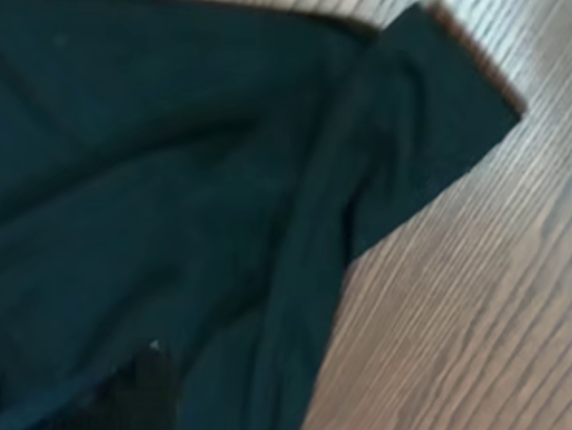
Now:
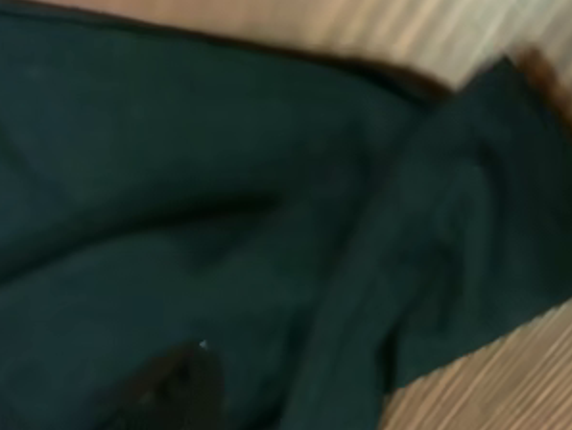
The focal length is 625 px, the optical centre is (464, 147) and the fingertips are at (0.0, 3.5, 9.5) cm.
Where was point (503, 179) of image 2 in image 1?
[423, 86]
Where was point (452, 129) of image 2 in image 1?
[386, 54]
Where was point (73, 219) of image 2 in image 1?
[85, 156]
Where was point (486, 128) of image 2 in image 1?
[410, 51]
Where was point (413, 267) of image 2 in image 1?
[364, 152]
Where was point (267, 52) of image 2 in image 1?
[251, 11]
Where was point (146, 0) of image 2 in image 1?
out of view
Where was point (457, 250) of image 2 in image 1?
[393, 140]
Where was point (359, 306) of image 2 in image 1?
[325, 189]
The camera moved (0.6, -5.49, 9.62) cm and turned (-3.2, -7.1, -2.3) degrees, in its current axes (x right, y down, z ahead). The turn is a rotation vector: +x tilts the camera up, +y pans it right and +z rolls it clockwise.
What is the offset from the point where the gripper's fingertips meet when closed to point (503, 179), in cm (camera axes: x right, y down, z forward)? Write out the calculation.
In image 1: (423, 86)
Lens distortion: small
Without the rotation = (423, 86) rotated by (3.2, 7.1, 2.3) degrees = (504, 50)
Shift in y = 50 - 179 = -129 px
Pixels from centre = 50 - 147 = -97 px
Depth = (focal length * move down - pixels from centre * move ahead) / shift = (625 * (-5.49) - (-97) * 9.62) / (-129) = (-3431.25 - (-933.14)) / (-129) = -2498.11 / (-129) = 19.4 cm
Right of the camera = (x - centre x) * depth / focal length = (503 - 464) * 19.4 / 625 = 1.2 cm
Down from the camera = (y - centre y) * depth / focal length = (179 - 147) * 19.4 / 625 = 1.0 cm
From the fingertips = (right, down, depth) - fingertips = (1.2, 1.0, 19.4) - (0.0, 3.5, 9.5) = (1.2, -2.5, 9.9) cm
If I closed now, would that point be between the fingertips? no
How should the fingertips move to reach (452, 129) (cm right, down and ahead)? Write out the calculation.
In image 1: (386, 54)
Lens distortion: small
Without the rotation = (386, 54) rotated by (3.2, 7.1, 2.3) degrees = (468, 17)
Shift in y = 17 - 129 = -112 px
Pixels from centre = 17 - 147 = -130 px
Depth = (focal length * move down - pixels from centre * move ahead) / shift = (625 * (-5.49) - (-130) * 9.62) / (-112) = (-3431.25 - (-1250.6)) / (-112) = -2180.65 / (-112) = 19.5 cm
Right of the camera = (x - centre x) * depth / focal length = (452 - 464) * 19.5 / 625 = -0.4 cm
Down from the camera = (y - centre y) * depth / focal length = (129 - 147) * 19.5 / 625 = -0.6 cm
From the fingertips = (right, down, depth) - fingertips = (-0.4, -0.6, 19.5) - (0.0, 3.5, 9.5) = (-0.4, -4.1, 10.0) cm
If I closed now, would that point be between the fingertips? no
